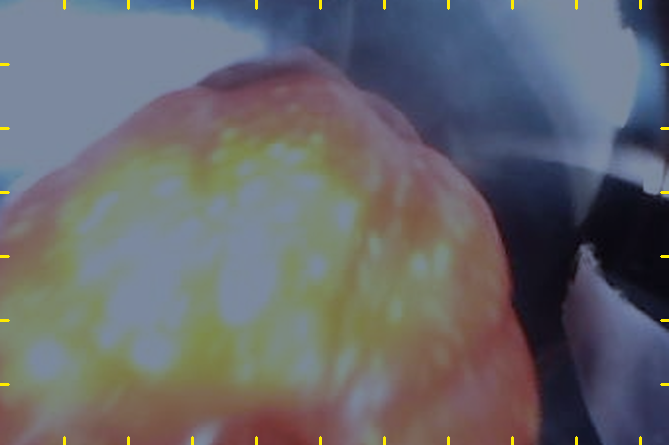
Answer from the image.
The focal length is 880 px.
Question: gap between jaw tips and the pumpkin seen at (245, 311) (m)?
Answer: Approximately 0.037 m

